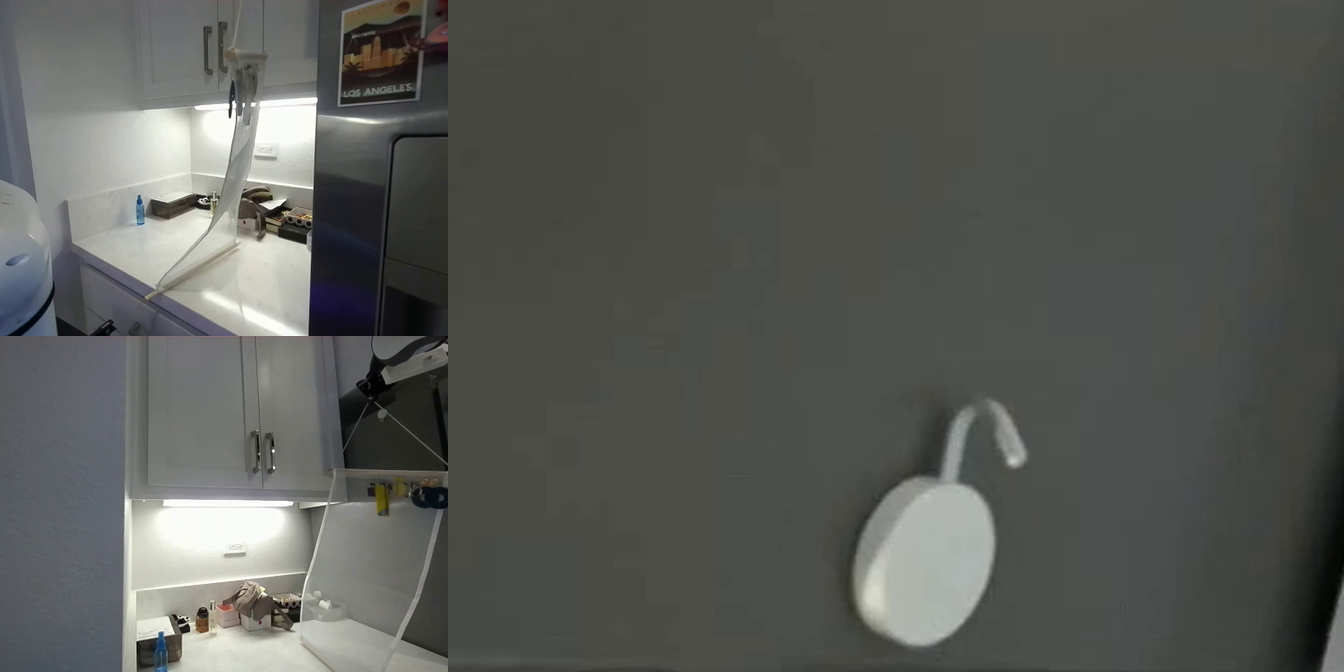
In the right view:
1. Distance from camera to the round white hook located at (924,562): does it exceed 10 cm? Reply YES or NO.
YES
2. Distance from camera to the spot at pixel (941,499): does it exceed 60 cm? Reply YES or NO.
NO
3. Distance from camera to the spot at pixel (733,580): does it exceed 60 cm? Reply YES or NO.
NO
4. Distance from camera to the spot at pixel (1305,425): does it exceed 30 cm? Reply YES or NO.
YES
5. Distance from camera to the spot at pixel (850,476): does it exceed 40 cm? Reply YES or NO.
NO
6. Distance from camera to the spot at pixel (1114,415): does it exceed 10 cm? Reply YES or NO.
YES
